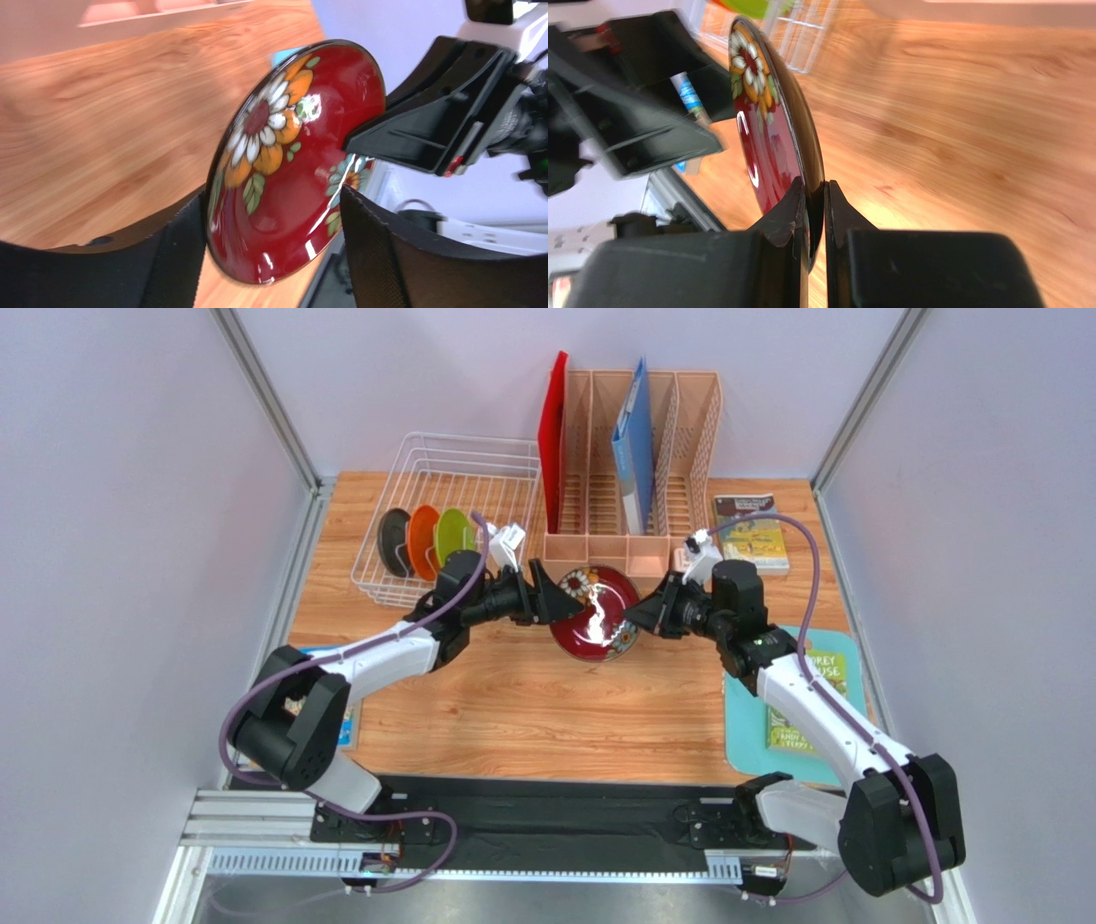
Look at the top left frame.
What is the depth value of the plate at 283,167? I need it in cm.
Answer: 16.8cm
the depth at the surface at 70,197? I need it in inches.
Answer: 8.5in
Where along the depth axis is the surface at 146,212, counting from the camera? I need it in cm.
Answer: 25.9cm
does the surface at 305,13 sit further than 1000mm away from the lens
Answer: no
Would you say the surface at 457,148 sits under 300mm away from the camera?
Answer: yes
